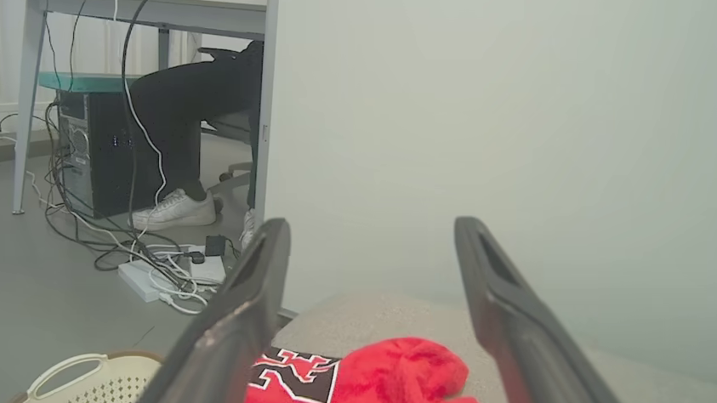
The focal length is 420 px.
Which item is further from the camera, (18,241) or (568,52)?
(18,241)

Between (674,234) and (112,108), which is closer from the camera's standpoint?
(674,234)

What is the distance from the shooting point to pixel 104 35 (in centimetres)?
245.7

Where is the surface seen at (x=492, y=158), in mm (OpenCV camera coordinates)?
(245, -78, 753)

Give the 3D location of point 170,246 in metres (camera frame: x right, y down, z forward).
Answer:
(-0.634, 0.152, 1.436)

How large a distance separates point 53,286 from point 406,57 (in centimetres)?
113.2

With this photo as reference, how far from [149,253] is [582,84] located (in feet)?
4.25

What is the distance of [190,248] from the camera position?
4.653 feet

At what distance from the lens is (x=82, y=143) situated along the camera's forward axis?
4.917 ft

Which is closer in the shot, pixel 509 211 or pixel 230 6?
pixel 509 211

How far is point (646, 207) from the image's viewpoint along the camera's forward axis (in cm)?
67.0

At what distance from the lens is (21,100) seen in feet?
4.67

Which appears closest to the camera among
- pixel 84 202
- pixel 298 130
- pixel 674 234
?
pixel 674 234

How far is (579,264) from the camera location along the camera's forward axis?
2.403 ft

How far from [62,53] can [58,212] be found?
3.397 ft

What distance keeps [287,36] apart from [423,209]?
44.8 centimetres

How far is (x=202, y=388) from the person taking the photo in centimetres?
6.3

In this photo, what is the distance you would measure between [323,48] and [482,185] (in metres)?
0.41

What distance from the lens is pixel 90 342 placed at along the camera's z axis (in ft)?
3.21

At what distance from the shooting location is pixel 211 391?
0.06 metres

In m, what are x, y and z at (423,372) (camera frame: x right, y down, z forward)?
(0.056, 0.146, 0.350)

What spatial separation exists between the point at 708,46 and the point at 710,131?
130 mm

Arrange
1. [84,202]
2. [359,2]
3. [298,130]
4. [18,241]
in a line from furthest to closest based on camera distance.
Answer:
1. [84,202]
2. [18,241]
3. [298,130]
4. [359,2]
